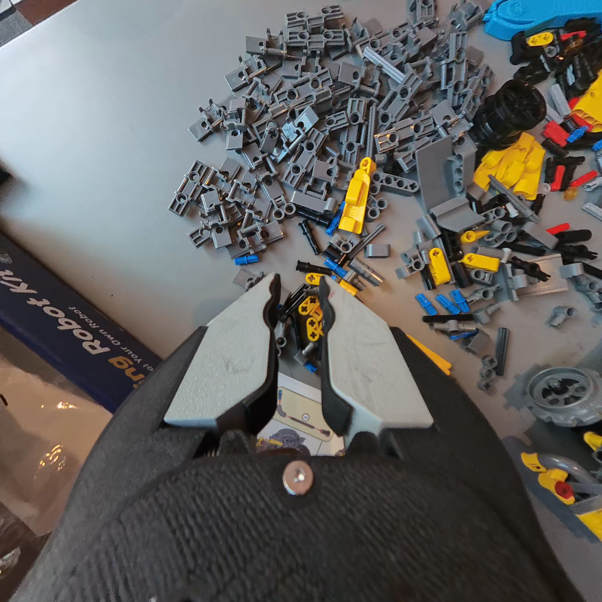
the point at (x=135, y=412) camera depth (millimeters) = 65
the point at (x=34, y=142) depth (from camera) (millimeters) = 175
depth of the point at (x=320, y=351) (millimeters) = 163
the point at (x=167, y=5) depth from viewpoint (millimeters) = 175
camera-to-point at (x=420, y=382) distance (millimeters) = 73
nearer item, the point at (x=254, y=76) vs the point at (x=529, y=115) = point at (x=529, y=115)
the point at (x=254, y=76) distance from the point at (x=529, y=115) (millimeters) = 168
